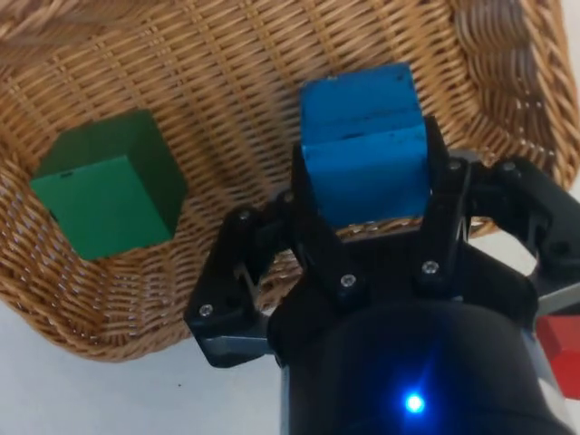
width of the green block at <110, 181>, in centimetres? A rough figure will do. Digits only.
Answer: 7
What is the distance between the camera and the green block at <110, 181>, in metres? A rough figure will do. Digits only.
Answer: 0.25
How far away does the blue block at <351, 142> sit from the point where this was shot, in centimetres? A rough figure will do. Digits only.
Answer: 20
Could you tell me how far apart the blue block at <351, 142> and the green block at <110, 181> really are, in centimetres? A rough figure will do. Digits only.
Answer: 12
